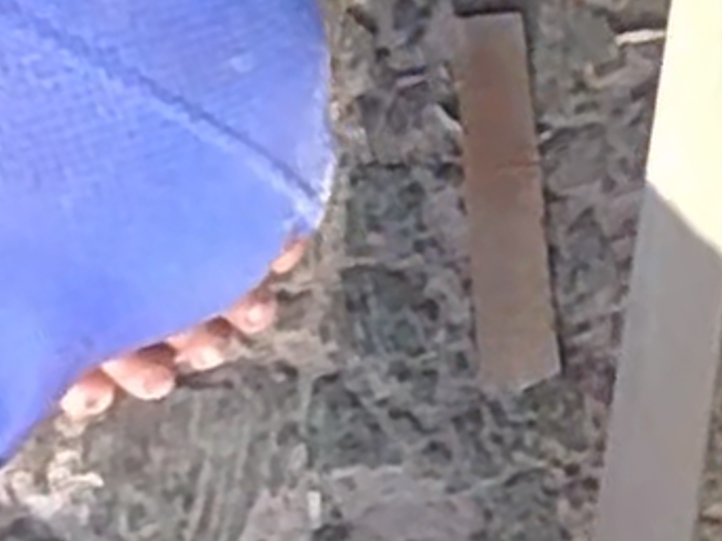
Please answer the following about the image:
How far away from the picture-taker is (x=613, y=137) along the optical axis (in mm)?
629

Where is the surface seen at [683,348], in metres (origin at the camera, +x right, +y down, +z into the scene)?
(0.090, 0.022, 0.440)

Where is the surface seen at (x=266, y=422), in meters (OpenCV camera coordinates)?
(-0.035, 0.057, 0.609)

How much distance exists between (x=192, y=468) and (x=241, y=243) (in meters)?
0.336

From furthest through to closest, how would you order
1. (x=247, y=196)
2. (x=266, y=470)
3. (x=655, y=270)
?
(x=266, y=470)
(x=655, y=270)
(x=247, y=196)

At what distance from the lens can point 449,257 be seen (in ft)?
2.040

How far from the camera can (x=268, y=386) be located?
0.612 metres

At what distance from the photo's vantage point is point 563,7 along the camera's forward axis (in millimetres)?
642

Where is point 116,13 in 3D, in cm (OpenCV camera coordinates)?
(-3.6, -3.8, 23.9)

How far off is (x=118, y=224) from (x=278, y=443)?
361mm

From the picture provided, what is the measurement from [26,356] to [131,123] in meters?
0.051

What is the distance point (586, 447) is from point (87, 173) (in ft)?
1.259

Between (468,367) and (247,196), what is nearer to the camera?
(247,196)

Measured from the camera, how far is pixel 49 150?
24.1 cm

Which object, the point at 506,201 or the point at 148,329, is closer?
the point at 148,329

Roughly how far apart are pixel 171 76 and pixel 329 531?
0.374 metres

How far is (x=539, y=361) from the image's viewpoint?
0.608 m

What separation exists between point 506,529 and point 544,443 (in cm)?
3.5

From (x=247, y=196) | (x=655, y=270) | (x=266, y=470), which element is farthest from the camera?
(x=266, y=470)

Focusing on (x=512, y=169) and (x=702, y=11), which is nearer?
(x=702, y=11)

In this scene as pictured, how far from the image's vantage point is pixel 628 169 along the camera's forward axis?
2.055 ft

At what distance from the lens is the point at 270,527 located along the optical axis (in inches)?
23.62

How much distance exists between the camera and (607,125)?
63.0 centimetres
